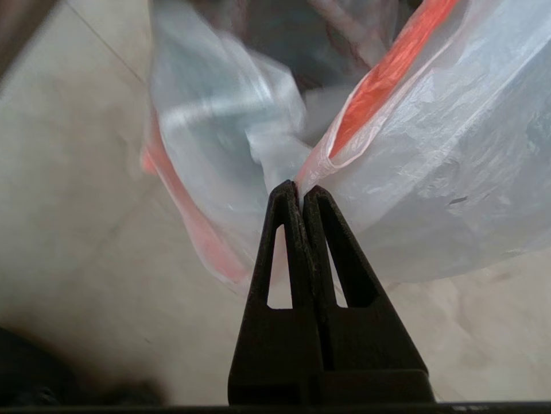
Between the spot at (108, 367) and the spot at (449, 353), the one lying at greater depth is the spot at (108, 367).
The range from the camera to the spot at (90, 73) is fifty-two centimetres.
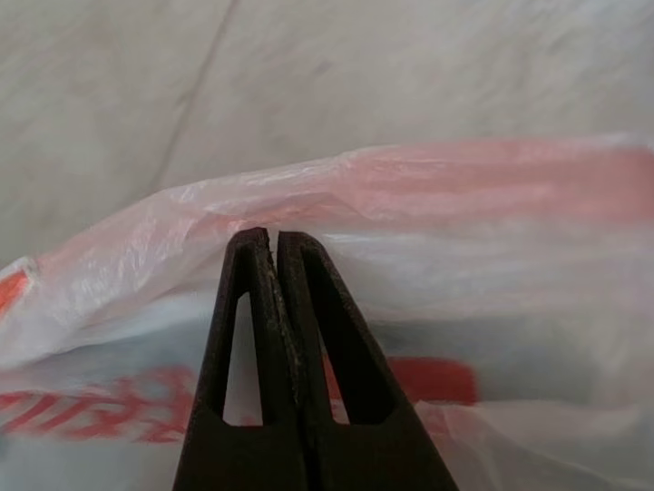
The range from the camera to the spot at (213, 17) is forty centimetres.
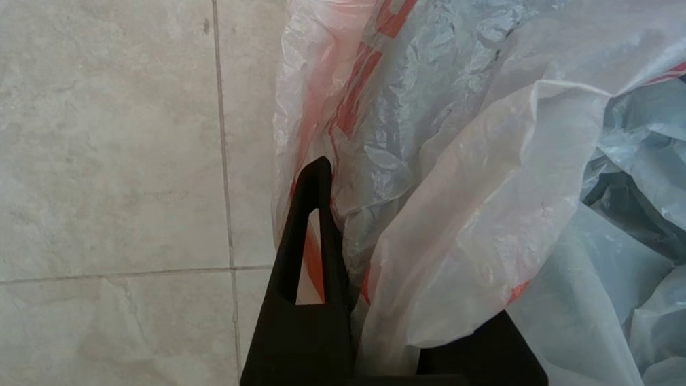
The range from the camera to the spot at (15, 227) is thirty-four centimetres.
